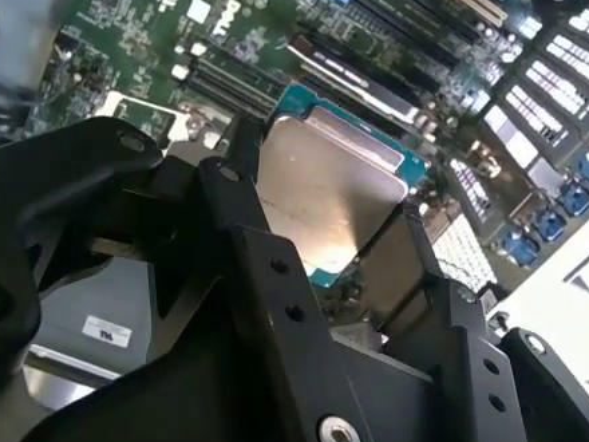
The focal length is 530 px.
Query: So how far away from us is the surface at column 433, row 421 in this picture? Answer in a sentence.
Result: It's roughly 8 cm from the lens.
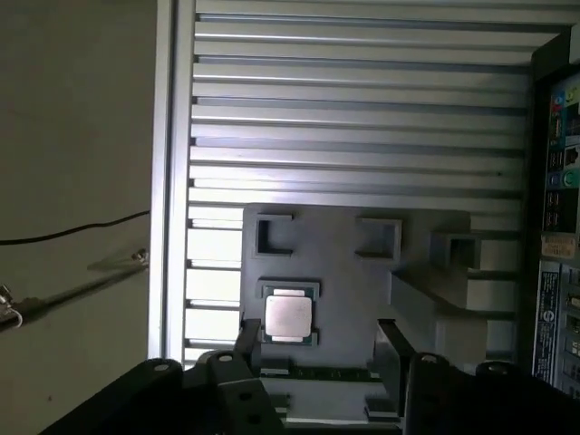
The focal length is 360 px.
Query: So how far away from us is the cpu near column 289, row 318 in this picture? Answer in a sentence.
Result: It's roughly 33 cm from the lens.
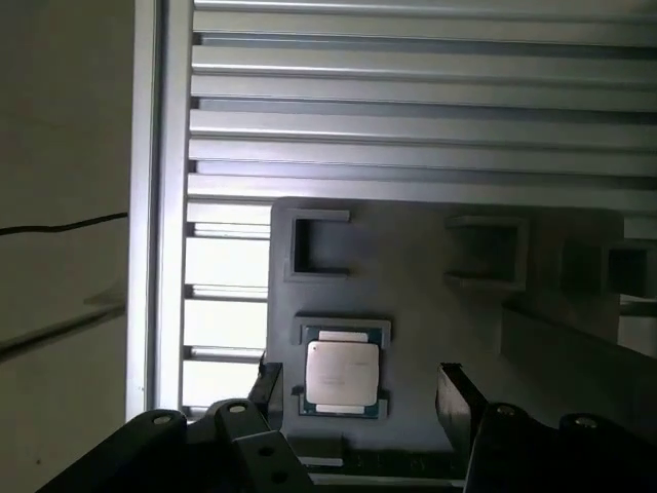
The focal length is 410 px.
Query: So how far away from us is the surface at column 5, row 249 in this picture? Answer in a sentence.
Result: It's roughly 111 cm from the lens.
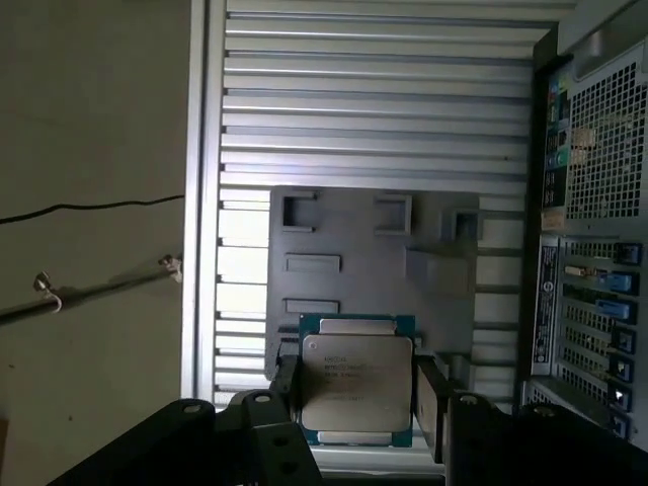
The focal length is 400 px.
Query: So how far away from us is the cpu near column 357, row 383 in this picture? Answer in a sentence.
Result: It's roughly 16 cm from the lens.
